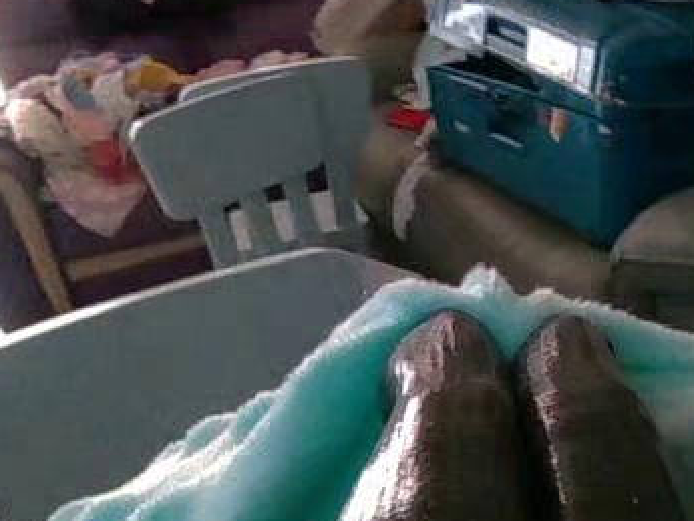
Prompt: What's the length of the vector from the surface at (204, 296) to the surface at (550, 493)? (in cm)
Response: As the crow flies, the surface at (204, 296) to the surface at (550, 493) is 70.5 centimeters.

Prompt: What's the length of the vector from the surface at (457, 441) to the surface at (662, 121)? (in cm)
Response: As the crow flies, the surface at (457, 441) to the surface at (662, 121) is 98.2 centimeters.

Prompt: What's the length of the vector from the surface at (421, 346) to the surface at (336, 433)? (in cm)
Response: As the crow flies, the surface at (421, 346) to the surface at (336, 433) is 1.5 centimeters.

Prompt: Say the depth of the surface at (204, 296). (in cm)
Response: The estimated depth of the surface at (204, 296) from the camera is 75.5 centimeters.

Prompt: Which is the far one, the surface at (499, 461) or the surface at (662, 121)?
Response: Depth comparison of the surface at (499, 461) and the surface at (662, 121): the farther is the surface at (662, 121).

